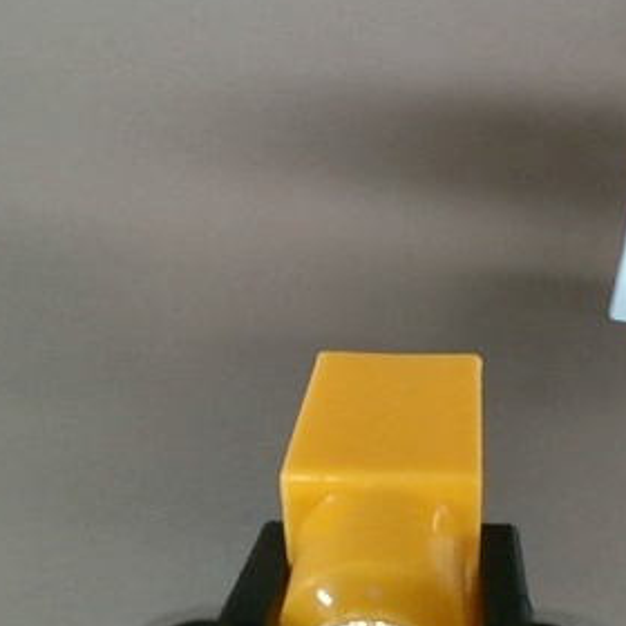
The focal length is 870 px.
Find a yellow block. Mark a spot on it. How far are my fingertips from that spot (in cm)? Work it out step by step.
Where the fingertips would meet: pixel (388, 574), depth ≈ 16.4 cm
Yellow block: pixel (383, 454), depth ≈ 13.8 cm
Ahead = object depth - fingertip depth = 13.8 - 16.4 = -2.6 cm
Right of the fingertips ≈ 0.1 cm
Down from the fingertips ≈ -2.9 cm
Total distance = sqrt(ahead^2 + right^2 + down^2) = sqrt((-2.6)^2 + 0.1^2 + (-2.9)^2) = 3.9 cm
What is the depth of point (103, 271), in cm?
31.4
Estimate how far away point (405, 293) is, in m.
0.318
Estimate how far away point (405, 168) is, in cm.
30.1
